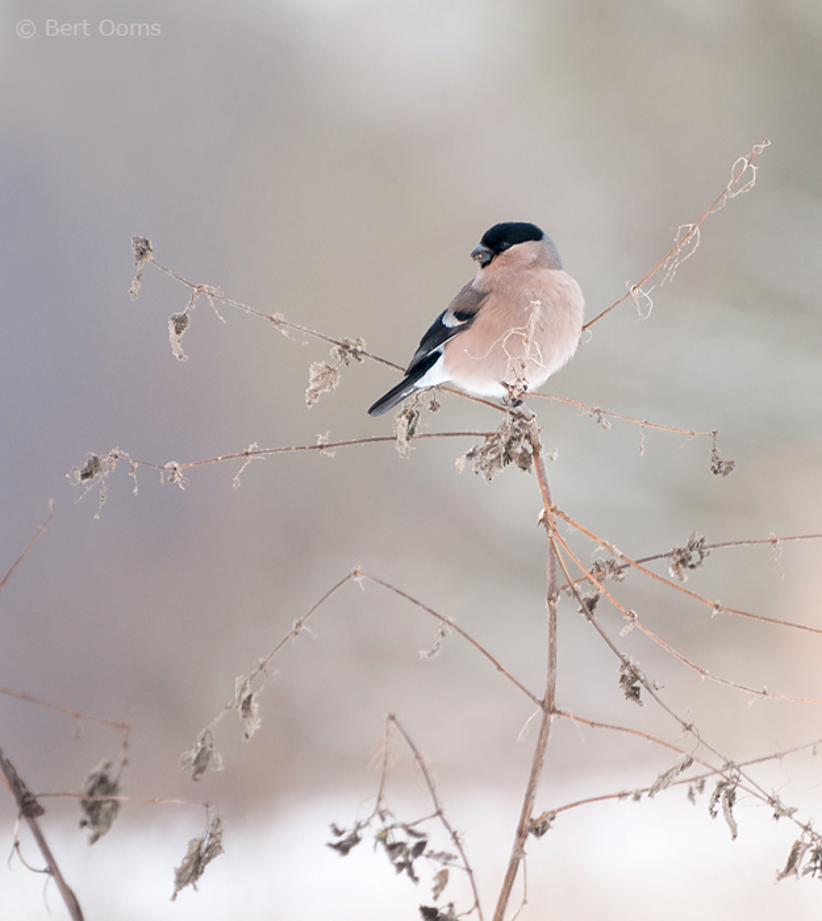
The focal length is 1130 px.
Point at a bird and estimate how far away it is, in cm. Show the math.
Position in the image: (500, 321)
Opposite edges: (382, 413), (560, 261)
Size in pixels = √((560 - 382)² + (413 - 261)²) = 234 px
Real size ≈ 14.8 cm
Depth = focal length · real size / size in pixels = 1130 · 14.8 / 234 = 71.5 cm
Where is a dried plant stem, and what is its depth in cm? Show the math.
Position in the image: (693, 226)
Opposite edges: (588, 328), (770, 141)
Size in pixels = √((770 - 588)² + (328 - 141)²) = 261 px
Real size ≈ 12.1 cm
Depth = focal length · real size / size in pixels = 1130 · 12.1 / 261 = 52.4 cm
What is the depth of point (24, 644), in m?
1.02
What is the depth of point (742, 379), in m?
1.01
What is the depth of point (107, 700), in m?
0.94
